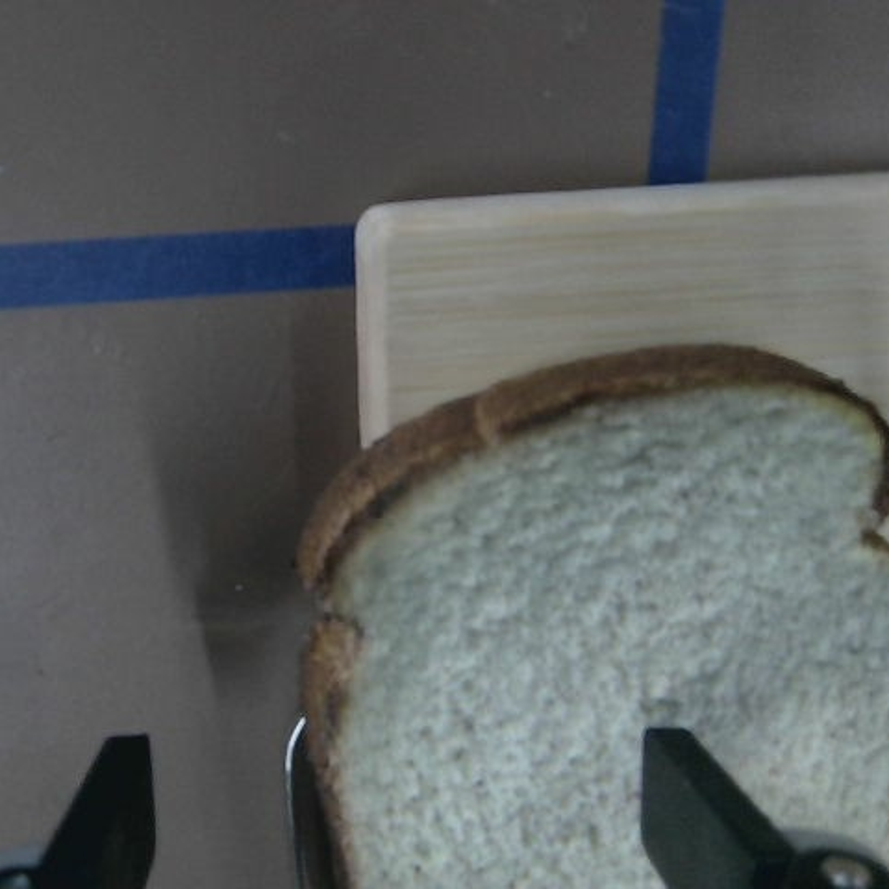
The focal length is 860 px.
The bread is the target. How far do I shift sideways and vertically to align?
1.2 inches to the right, then 1.7 inches up
